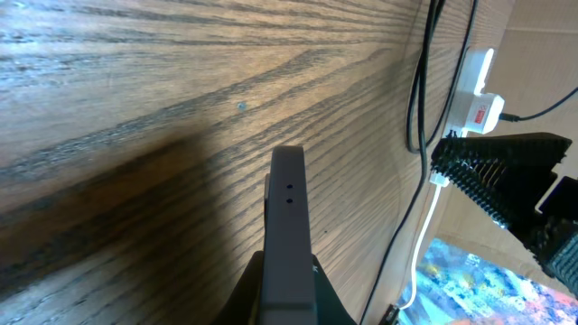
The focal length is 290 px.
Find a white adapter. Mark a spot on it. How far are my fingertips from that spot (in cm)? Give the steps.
Where the fingertips would meet: at (287, 266), depth ≈ 9.5 cm
White adapter: at (476, 107), depth ≈ 39.0 cm
Forward = object depth − fingertip depth = 39.0 − 9.5 = 29.5 cm
Right of the fingertips ≈ 25.0 cm
Down from the fingertips ≈ -10.8 cm
Total distance = √(forward² + right² + down²) = √(29.5² + 25.0² + (-10.8)²) = 40.1 cm
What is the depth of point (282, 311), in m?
0.063
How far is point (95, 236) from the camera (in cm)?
7.7
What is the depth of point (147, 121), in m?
0.079
